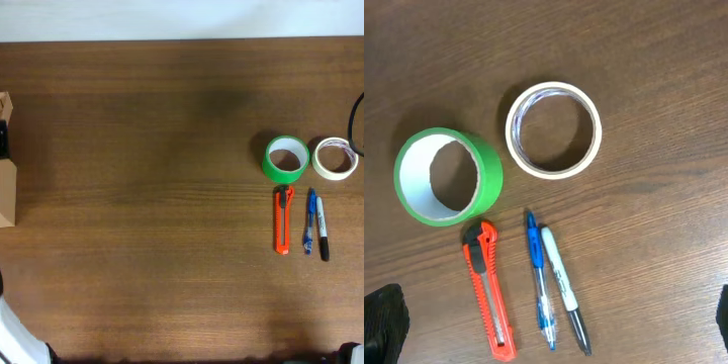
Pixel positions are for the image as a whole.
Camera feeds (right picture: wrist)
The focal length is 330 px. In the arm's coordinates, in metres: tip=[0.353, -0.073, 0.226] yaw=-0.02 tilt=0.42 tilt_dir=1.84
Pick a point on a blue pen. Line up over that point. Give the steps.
Blue pen: at (536, 275)
Spot straight below the gripper: (596, 208)
Gap right in the picture ≈ -0.060 m
Gap up in the picture ≈ -0.069 m
Picture right, in the arm's axes = (cos(yaw), sin(yaw)) = (cos(-0.02), sin(-0.02)) = (1.000, -0.020)
Picture up, in the arm's axes = (-sin(yaw), cos(yaw)) = (0.020, 1.000)
Move = gap right * picture right + gap up * picture up = -0.060 * (1.000, -0.020) + (-0.069) * (0.020, 1.000) = (-0.061, -0.068) m
New position = tip + move = (0.353, -0.073) + (-0.061, -0.068) = (0.292, -0.141) m
Distance to move = sqrt((-0.061)^2 + (-0.068)^2) = 0.091 m
Lined up before the move (within 0.02 m)? 0.091 >= 0.02, so no
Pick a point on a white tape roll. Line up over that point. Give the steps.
White tape roll: at (553, 129)
Spot straight below the gripper: (596, 208)
Gap right in the picture ≈ -0.044 m
Gap up in the picture ≈ 0.078 m
Picture right, in the arm's axes = (cos(yaw), sin(yaw)) = (cos(-0.02), sin(-0.02)) = (1.000, -0.020)
Picture up, in the arm's axes = (-sin(yaw), cos(yaw)) = (0.020, 1.000)
Move = gap right * picture right + gap up * picture up = -0.044 * (1.000, -0.020) + 0.078 * (0.020, 1.000) = (-0.042, 0.079) m
New position = tip + move = (0.353, -0.073) + (-0.042, 0.079) = (0.311, 0.006) m
Distance to move = sqrt((-0.042)^2 + 0.079^2) = 0.089 m
Lined up before the move (within 0.02 m)? 0.089 >= 0.02, so no
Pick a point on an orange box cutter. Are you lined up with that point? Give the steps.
Orange box cutter: at (489, 291)
Spot straight below the gripper: (596, 208)
Gap right in the picture ≈ -0.111 m
Gap up in the picture ≈ -0.090 m
Picture right, in the arm's axes = (cos(yaw), sin(yaw)) = (cos(-0.02), sin(-0.02)) = (1.000, -0.020)
Picture up, in the arm's axes = (-sin(yaw), cos(yaw)) = (0.020, 1.000)
Move = gap right * picture right + gap up * picture up = -0.111 * (1.000, -0.020) + (-0.090) * (0.020, 1.000) = (-0.113, -0.088) m
New position = tip + move = (0.353, -0.073) + (-0.113, -0.088) = (0.240, -0.161) m
Distance to move = sqrt((-0.113)^2 + (-0.088)^2) = 0.143 m
Lined up (within 0.02 m)? 0.143 >= 0.02, so no
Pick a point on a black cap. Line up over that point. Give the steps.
Black cap: at (579, 331)
Spot straight below the gripper: (596, 208)
Gap right in the picture ≈ -0.015 m
Gap up in the picture ≈ -0.124 m
Picture right, in the arm's axes = (cos(yaw), sin(yaw)) = (cos(-0.02), sin(-0.02)) = (1.000, -0.020)
Picture up, in the arm's axes = (-sin(yaw), cos(yaw)) = (0.020, 1.000)
Move = gap right * picture right + gap up * picture up = -0.015 * (1.000, -0.020) + (-0.124) * (0.020, 1.000) = (-0.017, -0.124) m
New position = tip + move = (0.353, -0.073) + (-0.017, -0.124) = (0.336, -0.197) m
Distance to move = sqrt((-0.017)^2 + (-0.124)^2) = 0.125 m
Lined up before the move (within 0.02 m)? 0.125 >= 0.02, so no
